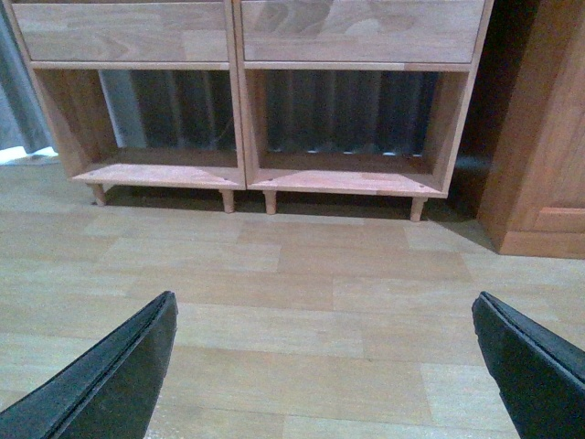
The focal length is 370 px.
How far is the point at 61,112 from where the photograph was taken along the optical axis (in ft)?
3.623

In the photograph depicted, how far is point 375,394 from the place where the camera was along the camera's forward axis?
664 millimetres

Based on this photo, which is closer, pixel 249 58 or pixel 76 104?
pixel 249 58

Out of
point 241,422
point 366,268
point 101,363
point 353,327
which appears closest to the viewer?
point 101,363

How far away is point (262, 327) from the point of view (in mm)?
806

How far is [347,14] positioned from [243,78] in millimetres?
298

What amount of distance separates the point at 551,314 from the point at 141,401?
3.243ft

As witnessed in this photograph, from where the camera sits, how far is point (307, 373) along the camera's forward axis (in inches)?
27.71

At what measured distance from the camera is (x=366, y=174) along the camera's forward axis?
118.9 centimetres

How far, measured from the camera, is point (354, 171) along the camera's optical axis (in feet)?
3.965

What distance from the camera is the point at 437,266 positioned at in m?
0.976

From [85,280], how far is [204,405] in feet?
1.707

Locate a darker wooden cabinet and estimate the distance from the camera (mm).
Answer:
[540, 138], 836 mm

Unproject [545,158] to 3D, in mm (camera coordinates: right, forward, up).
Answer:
(602, 858, 155)

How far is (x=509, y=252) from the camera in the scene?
0.996 m

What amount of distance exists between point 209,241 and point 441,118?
77.3 cm

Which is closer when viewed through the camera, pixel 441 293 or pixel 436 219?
pixel 441 293

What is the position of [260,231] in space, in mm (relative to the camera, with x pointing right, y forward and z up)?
(-97, 1122, -25)
